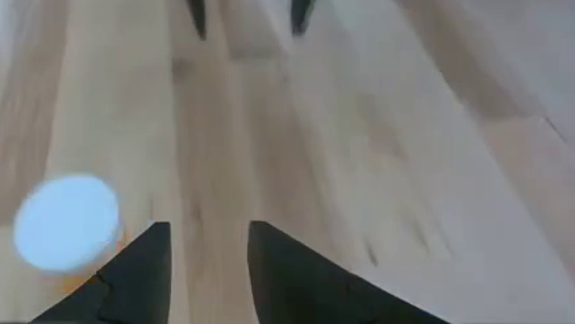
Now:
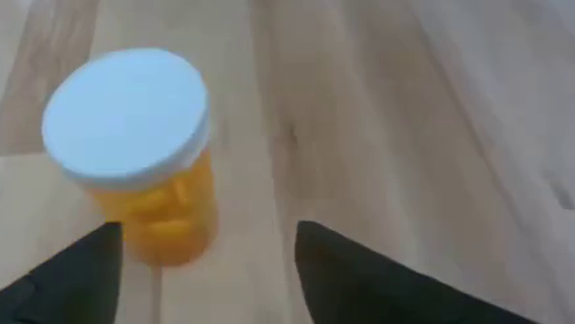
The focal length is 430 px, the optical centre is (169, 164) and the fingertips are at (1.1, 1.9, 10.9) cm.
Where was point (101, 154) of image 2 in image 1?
[50, 254]
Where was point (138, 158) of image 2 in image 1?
[73, 257]
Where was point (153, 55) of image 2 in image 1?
[85, 180]
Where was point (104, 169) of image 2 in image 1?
[52, 265]
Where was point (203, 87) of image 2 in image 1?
[114, 205]
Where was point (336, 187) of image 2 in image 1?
[226, 258]
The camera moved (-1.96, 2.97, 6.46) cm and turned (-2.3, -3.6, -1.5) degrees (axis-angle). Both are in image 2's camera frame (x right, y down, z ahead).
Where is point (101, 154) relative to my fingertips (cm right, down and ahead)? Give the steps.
Same point in image 1: (50, 254)
Lens distortion: small
With the camera's turn undone = (50, 254) rotated by (2.3, 3.6, 1.5) degrees = (77, 232)
Parallax in y = 232 - 154 = 78 px
Pixels from centre = 232 - 164 = 68 px
Depth = (focal length × move down - pixels from centre × move ahead) / parallax = (430 × 2.97 - 68 × 6.46) / 78 = (1277.1 - 439.28) / 78 = 837.82 / 78 = 10.7 cm
Right of the camera = (x - centre x) × depth / focal length = (101 - 169) × 10.7 / 430 = -1.7 cm
Down from the camera = (y - centre y) × depth / focal length = (154 - 164) × 10.7 / 430 = -0.2 cm
Offset = (right, down, depth) - fingertips = (-1.7, -0.2, 10.7) - (1.1, 1.9, 10.9) = (-2.8, -2.1, -0.2) cm
Would the fingertips close on that exact spot? no
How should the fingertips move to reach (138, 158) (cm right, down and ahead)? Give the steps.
Same point in image 1: (73, 257)
Lens distortion: small
With the camera's turn undone = (73, 257) rotated by (2.3, 3.6, 1.5) degrees = (100, 236)
Parallax in y = 236 - 158 = 78 px
Pixels from centre = 236 - 164 = 72 px
Depth = (focal length × move down - pixels from centre × move ahead) / parallax = (430 × 2.97 - 72 × 6.46) / 78 = (1277.1 - 465.12) / 78 = 811.98 / 78 = 10.4 cm
Right of the camera = (x - centre x) × depth / focal length = (138 - 169) × 10.4 / 430 = -0.7 cm
Down from the camera = (y - centre y) × depth / focal length = (158 - 164) × 10.4 / 430 = -0.1 cm
Offset = (right, down, depth) - fingertips = (-0.7, -0.1, 10.4) - (1.1, 1.9, 10.9) = (-1.8, -2.0, -0.5) cm
Would the fingertips close on that exact spot? no
